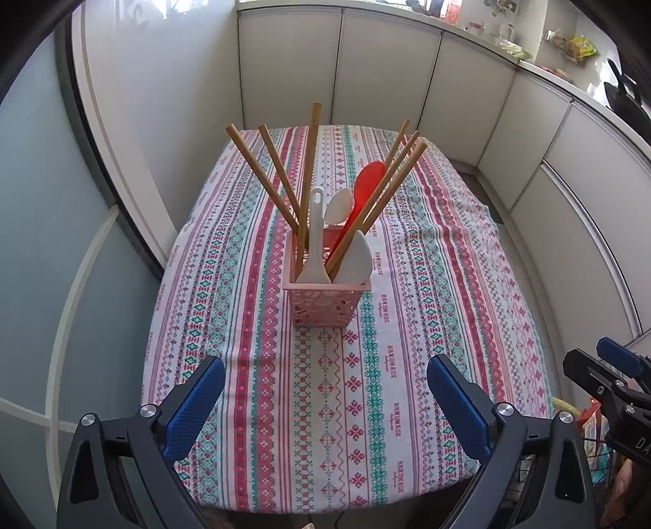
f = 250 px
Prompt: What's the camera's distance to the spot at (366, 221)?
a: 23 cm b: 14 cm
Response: a

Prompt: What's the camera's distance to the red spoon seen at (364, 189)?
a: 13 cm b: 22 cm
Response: b

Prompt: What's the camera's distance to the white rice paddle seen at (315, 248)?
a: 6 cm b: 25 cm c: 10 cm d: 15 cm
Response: b

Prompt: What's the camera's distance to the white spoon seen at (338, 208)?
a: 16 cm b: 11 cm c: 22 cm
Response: c

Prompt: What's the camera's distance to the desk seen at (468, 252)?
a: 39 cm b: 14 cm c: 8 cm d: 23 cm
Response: a

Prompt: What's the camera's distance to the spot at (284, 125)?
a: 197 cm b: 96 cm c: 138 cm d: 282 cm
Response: b

